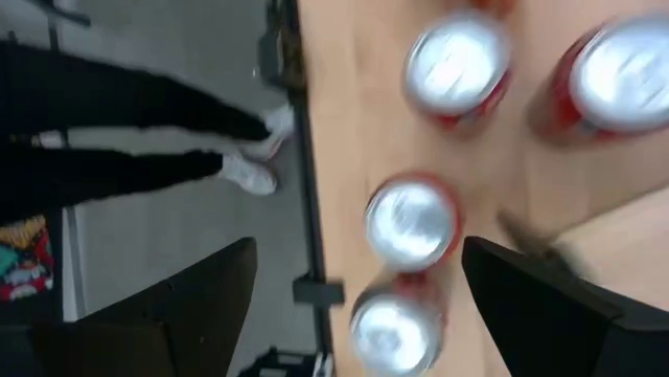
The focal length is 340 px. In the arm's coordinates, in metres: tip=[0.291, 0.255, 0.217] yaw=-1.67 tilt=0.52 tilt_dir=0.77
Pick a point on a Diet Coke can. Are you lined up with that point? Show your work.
Diet Coke can: at (414, 220)
Where the gripper would land: (418, 216)
Error right in the picture ≈ -0.003 m
Error up in the picture ≈ -0.002 m
Picture right, in the arm's axes = (cos(yaw), sin(yaw)) = (cos(-1.67), sin(-1.67)) = (-0.099, -0.995)
Picture up, in the arm's axes = (-sin(yaw), cos(yaw)) = (0.995, -0.099)
Move = error right × picture right + error up × picture up = -0.003 × (-0.099, -0.995) + (-0.002) × (0.995, -0.099) = (-0.002, 0.003) m
New position = tip + move = (0.291, 0.255) + (-0.002, 0.003) = (0.289, 0.258) m
Distance to move = √((-0.002)² + 0.003²) = 0.004 m
Lined up (within 0.02 m)? 0.004 < 0.02, so yes
